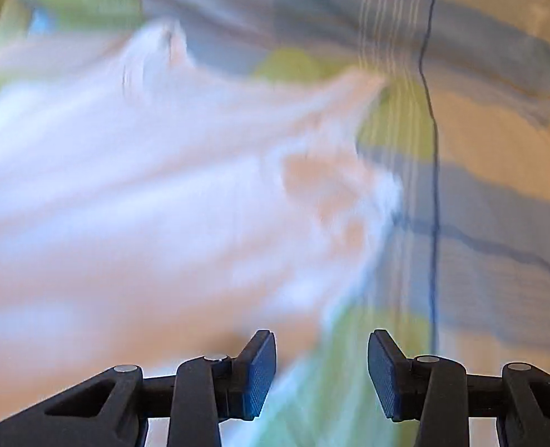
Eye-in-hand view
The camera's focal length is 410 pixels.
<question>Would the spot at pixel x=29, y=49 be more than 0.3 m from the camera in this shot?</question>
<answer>yes</answer>
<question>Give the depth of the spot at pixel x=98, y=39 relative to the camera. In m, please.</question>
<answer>0.441 m</answer>
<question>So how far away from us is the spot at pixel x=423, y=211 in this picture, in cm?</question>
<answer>25.6 cm</answer>
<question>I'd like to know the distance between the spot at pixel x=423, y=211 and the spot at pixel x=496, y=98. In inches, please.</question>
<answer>9.4 in</answer>
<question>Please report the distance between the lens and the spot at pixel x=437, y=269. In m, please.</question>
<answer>0.221 m</answer>
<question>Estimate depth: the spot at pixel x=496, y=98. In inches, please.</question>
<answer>15.5 in</answer>
